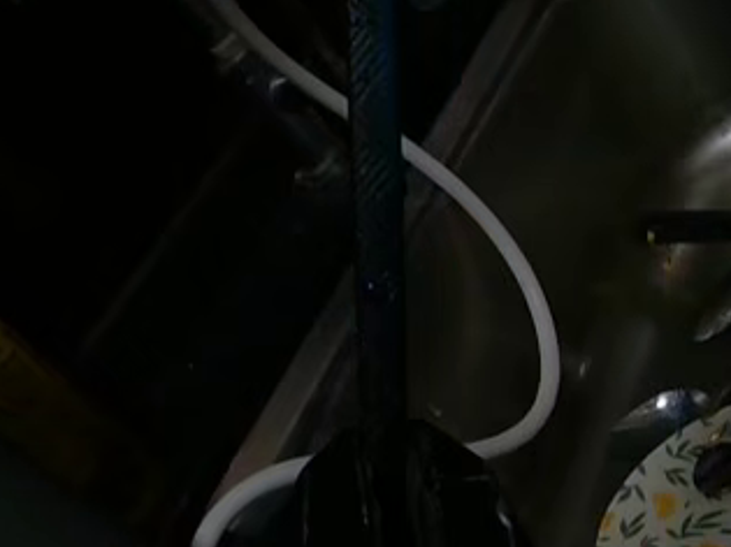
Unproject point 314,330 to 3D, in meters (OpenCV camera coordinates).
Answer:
(-0.028, 0.031, 0.498)

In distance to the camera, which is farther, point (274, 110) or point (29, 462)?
point (274, 110)

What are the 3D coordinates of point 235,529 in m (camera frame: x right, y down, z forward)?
(-0.056, 0.111, 0.391)

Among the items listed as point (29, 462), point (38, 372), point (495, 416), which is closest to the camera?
point (29, 462)

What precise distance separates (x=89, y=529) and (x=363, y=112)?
24.7 cm

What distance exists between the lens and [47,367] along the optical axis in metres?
0.431

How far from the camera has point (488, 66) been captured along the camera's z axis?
0.620 m

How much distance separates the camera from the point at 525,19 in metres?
0.642

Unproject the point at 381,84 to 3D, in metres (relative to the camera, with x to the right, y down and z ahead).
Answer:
(0.002, -0.018, 0.091)

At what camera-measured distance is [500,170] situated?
593mm

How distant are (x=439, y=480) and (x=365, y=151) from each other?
3.3cm

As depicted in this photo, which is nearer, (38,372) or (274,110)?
(38,372)

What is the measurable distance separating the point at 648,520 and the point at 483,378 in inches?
4.78

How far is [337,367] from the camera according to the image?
479 mm

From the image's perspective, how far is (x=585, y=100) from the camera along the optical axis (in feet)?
2.116

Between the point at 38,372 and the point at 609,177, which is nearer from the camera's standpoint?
the point at 38,372

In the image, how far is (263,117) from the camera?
0.582 meters

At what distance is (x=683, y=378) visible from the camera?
58.4cm

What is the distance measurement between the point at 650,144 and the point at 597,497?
0.857ft

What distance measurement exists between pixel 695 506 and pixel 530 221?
0.202 metres

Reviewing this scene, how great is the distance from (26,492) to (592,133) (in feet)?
1.566

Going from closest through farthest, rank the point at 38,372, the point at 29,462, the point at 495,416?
1. the point at 29,462
2. the point at 38,372
3. the point at 495,416

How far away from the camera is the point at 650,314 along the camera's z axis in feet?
2.047
